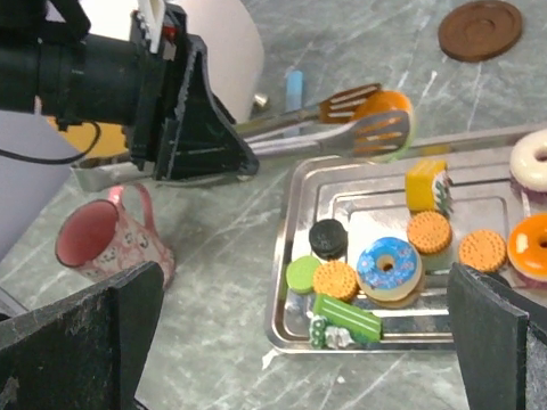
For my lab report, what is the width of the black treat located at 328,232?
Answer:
around 4.4 centimeters
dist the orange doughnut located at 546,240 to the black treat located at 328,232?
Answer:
around 23.1 centimeters
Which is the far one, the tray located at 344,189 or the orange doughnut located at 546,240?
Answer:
the tray
